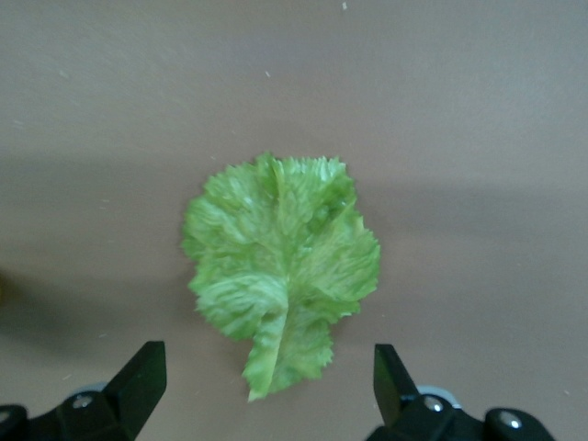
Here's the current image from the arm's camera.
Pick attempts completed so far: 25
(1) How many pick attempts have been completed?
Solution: 25 pick attempts
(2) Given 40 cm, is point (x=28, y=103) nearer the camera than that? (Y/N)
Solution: Y
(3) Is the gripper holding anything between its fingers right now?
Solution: No, the fingers are open and empty.
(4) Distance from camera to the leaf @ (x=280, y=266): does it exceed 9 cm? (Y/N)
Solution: Y
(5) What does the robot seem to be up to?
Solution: Probably picking up a lettuce leaf
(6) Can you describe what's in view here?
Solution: A ruffled green leaf that looks like lettuce lies on a plain greyish-beige surface. Two black gripper fingers with metal screws reach in from the bottom corners. A small bit of something yellowish shows at the left edge.
